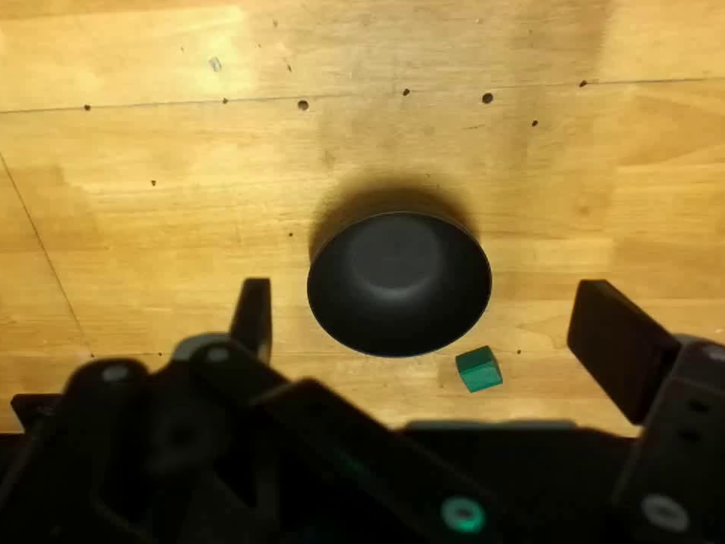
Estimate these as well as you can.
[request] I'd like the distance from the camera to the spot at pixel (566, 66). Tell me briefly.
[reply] Around 19.2 inches.
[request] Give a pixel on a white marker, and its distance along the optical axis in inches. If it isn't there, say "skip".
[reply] skip
